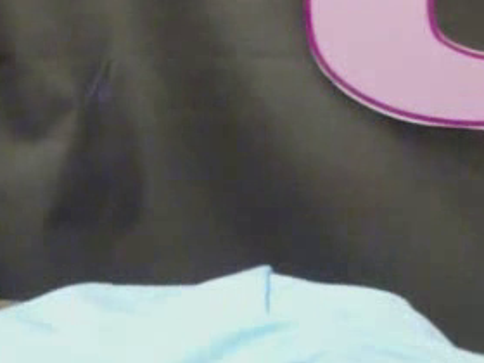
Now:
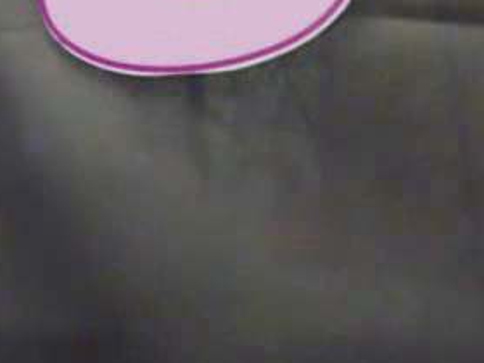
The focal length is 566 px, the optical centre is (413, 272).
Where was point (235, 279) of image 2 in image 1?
[475, 298]
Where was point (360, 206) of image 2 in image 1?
out of view
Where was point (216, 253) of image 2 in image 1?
[464, 278]
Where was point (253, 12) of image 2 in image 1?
out of view
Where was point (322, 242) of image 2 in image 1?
out of view
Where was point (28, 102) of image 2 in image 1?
[293, 135]
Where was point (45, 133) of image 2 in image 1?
[312, 166]
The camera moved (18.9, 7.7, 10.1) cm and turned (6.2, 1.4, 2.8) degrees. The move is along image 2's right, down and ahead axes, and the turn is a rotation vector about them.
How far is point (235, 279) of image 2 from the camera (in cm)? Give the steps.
In image 1: (475, 298)
Lens distortion: too large to triangulate
Depth by eye ≈ 43.2 cm
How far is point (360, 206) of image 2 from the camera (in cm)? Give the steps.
In image 1: out of view, so can't triangulate
Depth by eye ≈ 42.6 cm
